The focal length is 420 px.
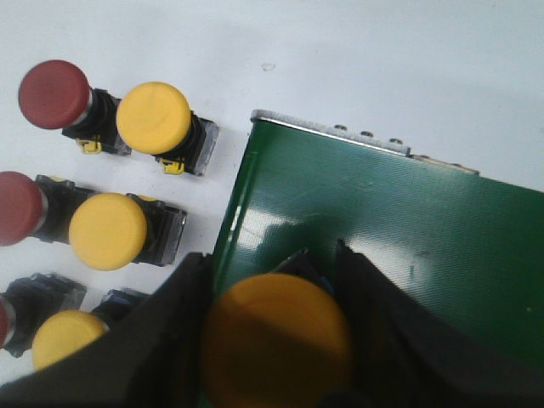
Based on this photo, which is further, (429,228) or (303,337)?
(429,228)

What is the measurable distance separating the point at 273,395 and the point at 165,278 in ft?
0.641

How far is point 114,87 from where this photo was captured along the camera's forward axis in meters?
0.296

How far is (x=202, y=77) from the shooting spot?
0.954 ft

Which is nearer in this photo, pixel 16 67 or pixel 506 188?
pixel 506 188

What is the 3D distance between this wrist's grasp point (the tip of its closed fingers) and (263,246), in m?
0.085

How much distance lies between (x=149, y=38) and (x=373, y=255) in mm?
219

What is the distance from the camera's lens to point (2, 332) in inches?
8.19

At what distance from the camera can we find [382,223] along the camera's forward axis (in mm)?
197

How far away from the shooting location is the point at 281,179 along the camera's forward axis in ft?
0.671

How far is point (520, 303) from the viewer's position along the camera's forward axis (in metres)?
0.186

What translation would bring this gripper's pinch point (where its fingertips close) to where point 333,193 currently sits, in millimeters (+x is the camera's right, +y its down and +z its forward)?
(30, -30, 85)

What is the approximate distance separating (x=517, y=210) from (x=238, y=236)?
12.8 centimetres

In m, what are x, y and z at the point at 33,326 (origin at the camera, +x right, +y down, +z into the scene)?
(-0.138, 0.081, 0.243)

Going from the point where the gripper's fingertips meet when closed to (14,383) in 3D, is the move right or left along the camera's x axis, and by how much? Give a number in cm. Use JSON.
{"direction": "left", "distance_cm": 3.4}

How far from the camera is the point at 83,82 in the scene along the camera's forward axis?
8.63 inches

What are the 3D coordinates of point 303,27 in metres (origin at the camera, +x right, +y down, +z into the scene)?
(0.021, -0.109, 0.290)

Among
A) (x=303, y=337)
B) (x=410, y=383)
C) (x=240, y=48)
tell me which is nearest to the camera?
(x=410, y=383)

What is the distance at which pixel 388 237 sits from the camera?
0.196m

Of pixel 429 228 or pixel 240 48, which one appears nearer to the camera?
pixel 429 228

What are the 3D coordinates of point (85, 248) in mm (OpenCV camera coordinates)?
(-91, 30, 204)

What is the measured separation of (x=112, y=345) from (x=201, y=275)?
0.031 meters

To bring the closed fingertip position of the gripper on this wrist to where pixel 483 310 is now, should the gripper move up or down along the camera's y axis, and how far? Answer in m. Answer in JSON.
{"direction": "down", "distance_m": 0.022}

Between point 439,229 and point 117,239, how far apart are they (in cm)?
15.2

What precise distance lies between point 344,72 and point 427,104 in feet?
0.190

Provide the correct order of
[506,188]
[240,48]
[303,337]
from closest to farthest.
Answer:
[303,337] → [506,188] → [240,48]

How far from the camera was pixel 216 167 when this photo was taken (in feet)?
0.922
